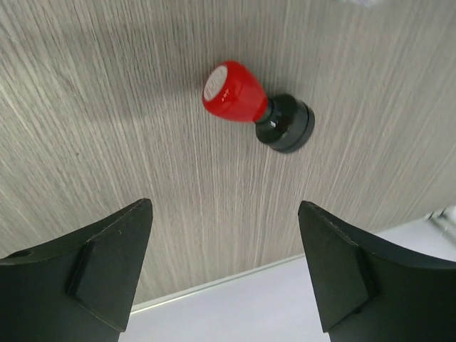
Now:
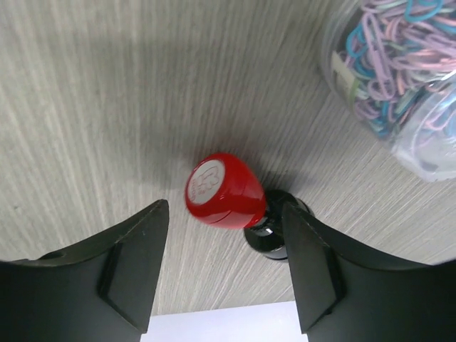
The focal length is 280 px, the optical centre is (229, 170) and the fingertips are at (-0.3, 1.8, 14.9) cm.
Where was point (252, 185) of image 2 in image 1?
[253, 82]
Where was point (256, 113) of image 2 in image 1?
[239, 23]
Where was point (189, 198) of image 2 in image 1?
[205, 97]
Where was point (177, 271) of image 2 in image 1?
[214, 215]
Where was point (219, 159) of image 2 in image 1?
[223, 64]
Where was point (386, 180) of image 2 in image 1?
[363, 75]
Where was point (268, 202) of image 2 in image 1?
[268, 99]
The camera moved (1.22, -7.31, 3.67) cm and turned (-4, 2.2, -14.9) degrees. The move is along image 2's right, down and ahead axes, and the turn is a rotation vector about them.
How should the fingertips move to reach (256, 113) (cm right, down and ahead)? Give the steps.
Same point in image 1: (239, 23)
Lens distortion: small
Without the rotation = (239, 23) rotated by (4, -2.2, 14.9) degrees = (270, 4)
Parallax in y = 4 − 113 = -109 px
Pixels from centre = 4 − 170 = -166 px
Depth = (focal length × move down − pixels from centre × move ahead) ÷ parallax = (280 × (-7.31) − (-166) × 3.67) ÷ (-109) = (-2046.8 − (-609.22)) ÷ (-109) = -1437.58 ÷ (-109) = 13.2 cm
Right of the camera = (x − centre x) × depth ÷ focal length = (256 − 229) × 13.2 ÷ 280 = 1.3 cm
Down from the camera = (y − centre y) × depth ÷ focal length = (113 − 170) × 13.2 ÷ 280 = -2.7 cm
From the fingertips = (right, down, depth) − fingertips = (1.3, -2.7, 13.2) − (-0.3, 1.8, 14.9) = (1.6, -4.5, -1.7) cm
Between the fingers? no
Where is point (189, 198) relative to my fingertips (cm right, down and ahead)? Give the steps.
Same point in image 1: (205, 97)
Lens distortion: small
Without the rotation = (205, 97) rotated by (4, -2.2, 14.9) degrees = (216, 70)
Parallax in y = 70 − 198 = -128 px
Pixels from centre = 70 − 170 = -100 px
Depth = (focal length × move down − pixels from centre × move ahead) ÷ parallax = (280 × (-7.31) − (-100) × 3.67) ÷ (-128) = (-2046.8 − (-367)) ÷ (-128) = -1679.8 ÷ (-128) = 13.1 cm
Right of the camera = (x − centre x) × depth ÷ focal length = (189 − 229) × 13.1 ÷ 280 = -1.9 cm
Down from the camera = (y − centre y) × depth ÷ focal length = (198 − 170) × 13.1 ÷ 280 = 1.3 cm
From the fingertips = (right, down, depth) − fingertips = (-1.9, 1.3, 13.1) − (-0.3, 1.8, 14.9) = (-1.6, -0.5, -1.8) cm
Between the fingers? maybe
